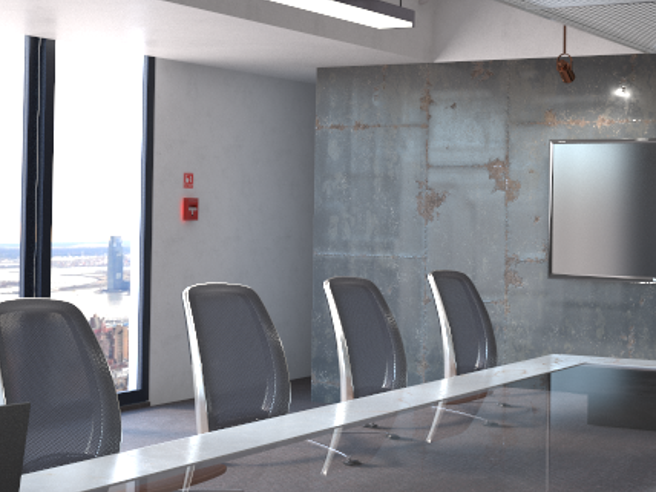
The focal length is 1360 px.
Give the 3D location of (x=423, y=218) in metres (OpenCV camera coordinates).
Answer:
(0.70, -0.20, 9.89)

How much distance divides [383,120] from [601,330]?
88.8 inches

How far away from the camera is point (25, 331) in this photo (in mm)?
4120

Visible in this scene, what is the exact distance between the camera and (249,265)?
1117 cm

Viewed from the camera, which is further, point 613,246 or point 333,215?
point 333,215

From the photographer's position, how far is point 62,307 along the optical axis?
4.32 meters

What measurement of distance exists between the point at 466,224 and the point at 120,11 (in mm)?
3222

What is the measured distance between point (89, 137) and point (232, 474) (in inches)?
244

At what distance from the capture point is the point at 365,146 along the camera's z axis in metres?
10.1

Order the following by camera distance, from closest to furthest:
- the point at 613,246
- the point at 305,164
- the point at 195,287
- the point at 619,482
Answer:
the point at 619,482
the point at 195,287
the point at 613,246
the point at 305,164

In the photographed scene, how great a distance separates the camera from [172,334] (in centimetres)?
1034

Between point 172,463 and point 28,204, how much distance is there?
18.5ft

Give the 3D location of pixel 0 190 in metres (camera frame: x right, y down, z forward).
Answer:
(-2.11, -0.36, 8.93)

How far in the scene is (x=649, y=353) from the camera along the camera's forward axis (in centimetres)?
902

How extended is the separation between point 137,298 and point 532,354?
289cm

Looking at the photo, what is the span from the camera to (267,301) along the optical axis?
11410 millimetres

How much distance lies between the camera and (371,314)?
5830 mm

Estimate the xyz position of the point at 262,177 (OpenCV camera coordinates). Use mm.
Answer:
(-535, -574, 11301)

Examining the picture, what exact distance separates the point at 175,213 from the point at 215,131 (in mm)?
813

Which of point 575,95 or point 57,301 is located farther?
point 575,95

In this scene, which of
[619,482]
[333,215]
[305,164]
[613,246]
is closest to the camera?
[619,482]

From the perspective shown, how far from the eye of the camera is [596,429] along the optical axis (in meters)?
4.41

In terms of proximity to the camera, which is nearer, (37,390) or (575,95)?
(37,390)
